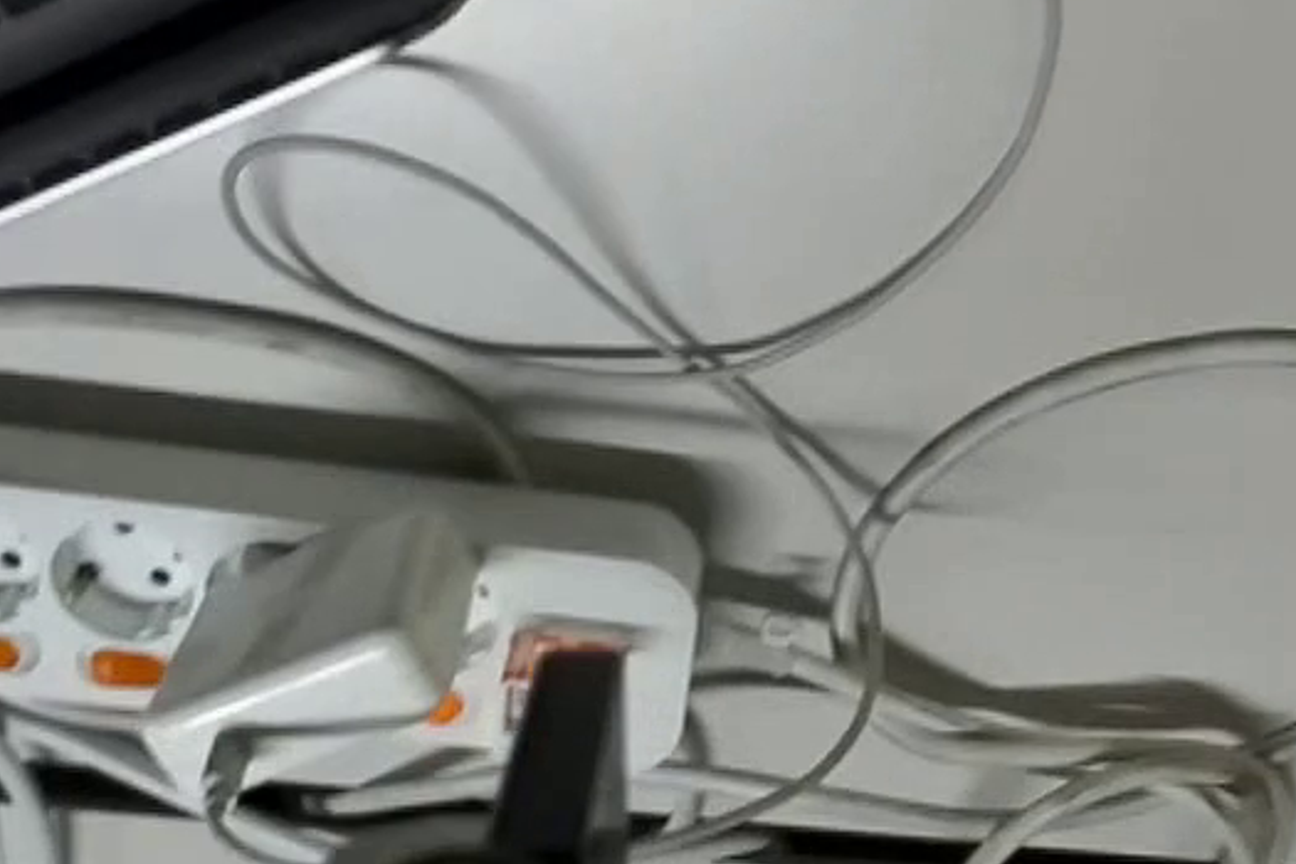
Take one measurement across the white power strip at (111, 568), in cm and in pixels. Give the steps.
Actual size ~ 7.9 cm
Endpoints: (94, 708), (127, 441)
Size in the image = sqrt((127 - 94)**2 + (708 - 441)**2) = 269 px
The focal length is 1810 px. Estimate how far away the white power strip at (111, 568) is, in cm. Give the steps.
Depth = focal length * actual size / size in the image = 1810 * 7.9 / 269 = 53.2 cm
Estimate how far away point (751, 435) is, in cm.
53.4
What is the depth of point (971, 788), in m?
0.604
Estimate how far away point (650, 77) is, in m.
0.479
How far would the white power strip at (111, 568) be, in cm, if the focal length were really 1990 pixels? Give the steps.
Depth = focal length * actual size / size in the image = 1990 * 7.9 / 269 = 58.4 cm
